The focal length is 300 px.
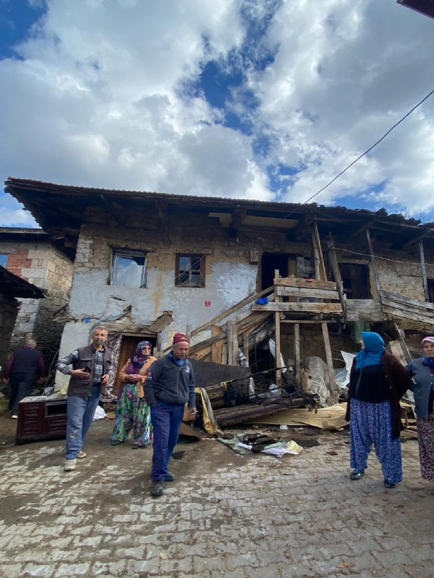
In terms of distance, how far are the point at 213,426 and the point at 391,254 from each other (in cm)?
921

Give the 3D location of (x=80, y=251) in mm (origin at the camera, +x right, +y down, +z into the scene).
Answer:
(-4093, -1119, 8922)

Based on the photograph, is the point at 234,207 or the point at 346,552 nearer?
the point at 346,552

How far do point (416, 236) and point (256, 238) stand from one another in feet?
17.4

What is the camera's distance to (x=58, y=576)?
205 centimetres

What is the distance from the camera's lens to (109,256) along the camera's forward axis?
9.05 metres

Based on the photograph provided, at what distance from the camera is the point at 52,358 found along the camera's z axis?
11117 millimetres

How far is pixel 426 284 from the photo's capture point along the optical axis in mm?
10016

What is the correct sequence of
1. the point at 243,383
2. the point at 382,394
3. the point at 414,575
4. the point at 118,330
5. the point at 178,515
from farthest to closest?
1. the point at 118,330
2. the point at 243,383
3. the point at 382,394
4. the point at 178,515
5. the point at 414,575

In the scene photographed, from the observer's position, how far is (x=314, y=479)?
11.6ft

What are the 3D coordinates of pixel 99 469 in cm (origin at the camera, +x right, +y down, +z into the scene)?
(-151, 232, 383)

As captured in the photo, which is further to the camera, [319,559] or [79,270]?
[79,270]

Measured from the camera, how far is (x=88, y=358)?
13.6 feet

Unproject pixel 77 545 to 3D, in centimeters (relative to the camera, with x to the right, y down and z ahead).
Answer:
(-110, 203, 235)

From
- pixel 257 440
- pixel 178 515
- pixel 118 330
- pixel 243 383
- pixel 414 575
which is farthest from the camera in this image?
pixel 118 330

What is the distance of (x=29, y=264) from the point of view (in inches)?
474

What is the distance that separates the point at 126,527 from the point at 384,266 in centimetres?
1088

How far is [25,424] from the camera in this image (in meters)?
4.84

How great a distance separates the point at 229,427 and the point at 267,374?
3301mm

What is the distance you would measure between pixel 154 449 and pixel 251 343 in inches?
222

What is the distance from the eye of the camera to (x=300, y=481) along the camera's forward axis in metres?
3.50

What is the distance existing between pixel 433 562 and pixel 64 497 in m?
3.30

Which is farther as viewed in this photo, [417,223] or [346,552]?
[417,223]
